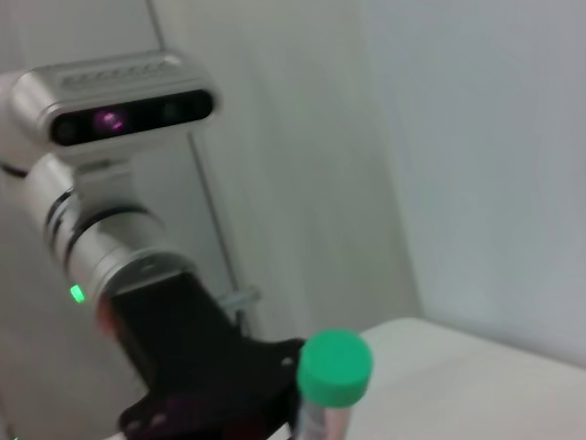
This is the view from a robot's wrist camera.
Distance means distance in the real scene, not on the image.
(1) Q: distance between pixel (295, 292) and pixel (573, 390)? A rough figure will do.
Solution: The distance is about 0.9m.
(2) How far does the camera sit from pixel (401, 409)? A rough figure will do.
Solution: 0.7m, roughly.
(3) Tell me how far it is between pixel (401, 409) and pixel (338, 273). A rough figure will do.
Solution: 0.6m
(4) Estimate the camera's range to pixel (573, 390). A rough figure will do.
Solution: Somewhere near 0.6m.
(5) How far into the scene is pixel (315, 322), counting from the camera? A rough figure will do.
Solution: Roughly 1.4m from the viewpoint.
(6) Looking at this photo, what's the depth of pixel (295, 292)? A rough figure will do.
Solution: 1.4m, roughly.
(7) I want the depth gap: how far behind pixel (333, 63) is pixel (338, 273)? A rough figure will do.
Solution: It's 0.2m farther away.
